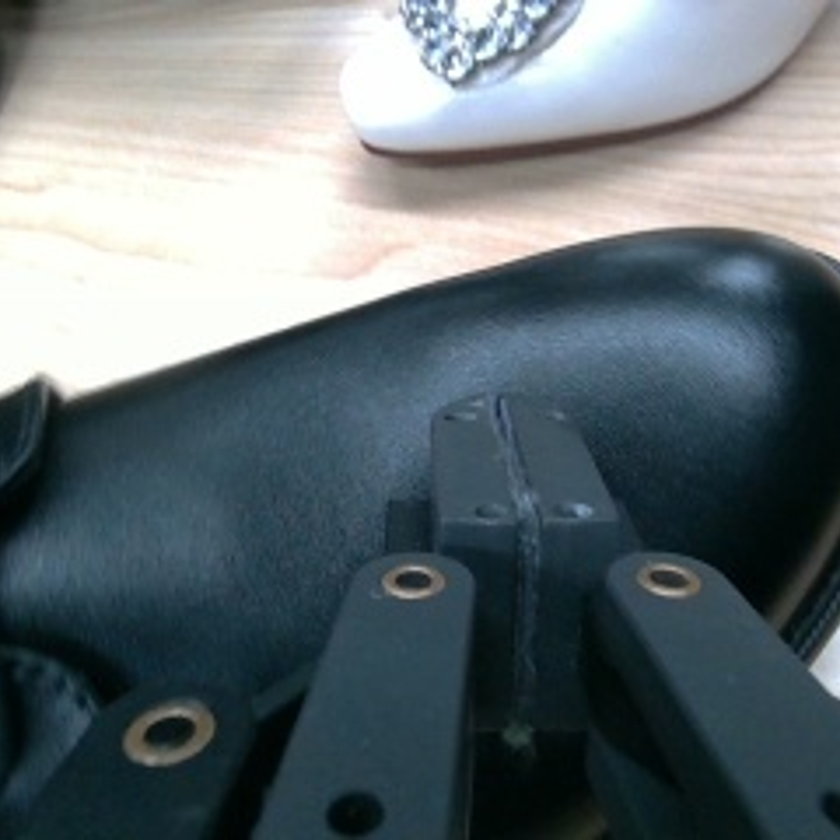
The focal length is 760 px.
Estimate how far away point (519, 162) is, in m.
0.199
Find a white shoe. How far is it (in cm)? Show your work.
Pixel: (649, 61)
Opposite edges: (345, 97), (797, 46)
Apparent size = √((797 - 345)² + (97 - 46)²) = 455 px
Actual size ≈ 11.0 cm
Depth = focal length × actual size / apparent size = 760 × 11.0 / 455 = 18.4 cm
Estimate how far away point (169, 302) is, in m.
0.213
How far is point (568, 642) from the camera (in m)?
0.081
